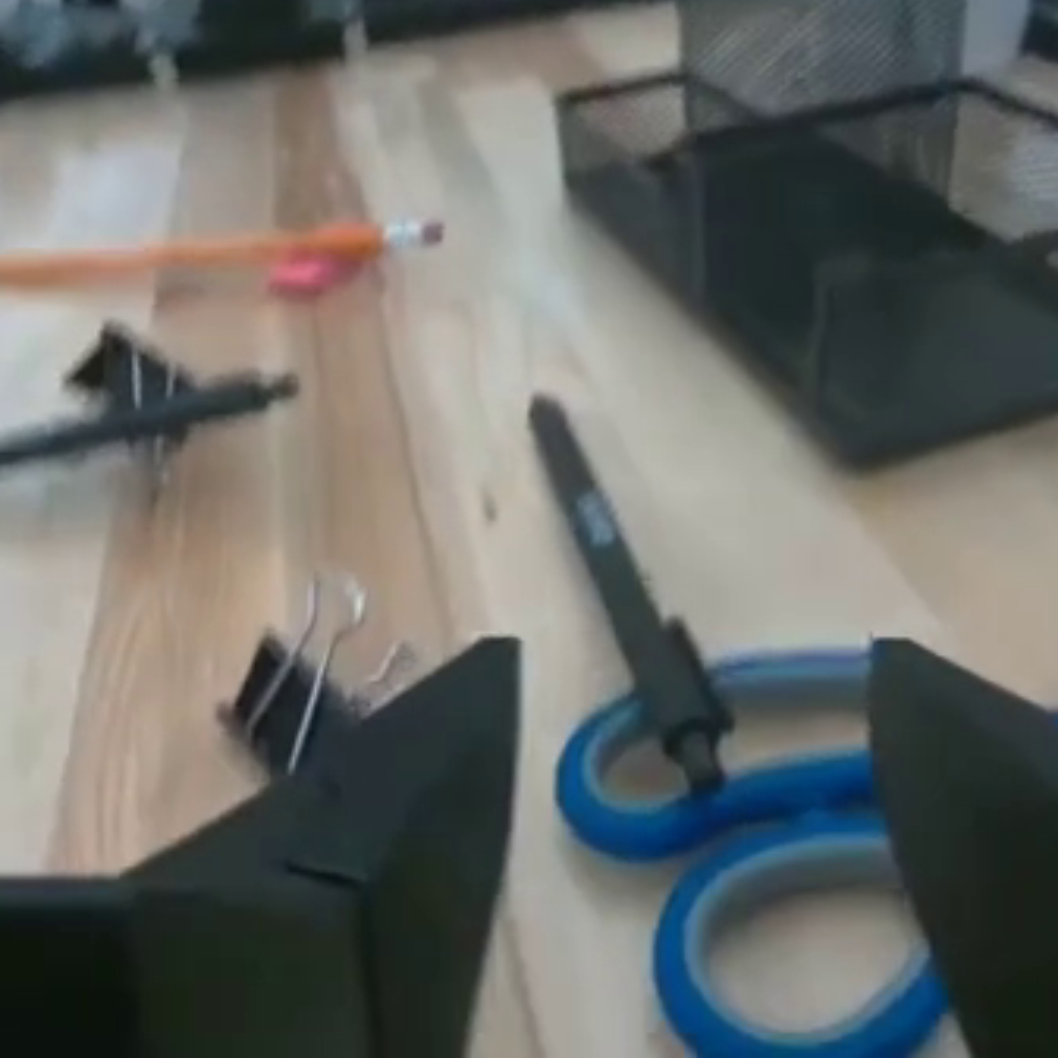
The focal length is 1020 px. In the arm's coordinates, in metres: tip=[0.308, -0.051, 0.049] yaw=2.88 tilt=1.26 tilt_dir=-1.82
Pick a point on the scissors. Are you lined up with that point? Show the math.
Scissors: at (786, 839)
Spot straight below the gripper: (691, 955)
Gap right in the picture ≈ 0.016 m
Gap up in the picture ≈ 0.017 m
Picture right, in the arm's axes = (cos(yaw), sin(yaw)) = (cos(2.88), sin(2.88)) = (-0.966, 0.259)
Picture up, in the arm's axes = (-sin(yaw), cos(yaw)) = (-0.259, -0.966)
Move = gap right * picture right + gap up * picture up = 0.016 * (-0.966, 0.259) + 0.017 * (-0.259, -0.966) = (-0.020, -0.012) m
Target = tip + move = (0.308, -0.051) + (-0.020, -0.012) = (0.288, -0.063) m
Length of the move = sqrt((-0.020)^2 + (-0.012)^2) = 0.023 m
Lined up (within 0.02 m)? 0.023 >= 0.02, so no
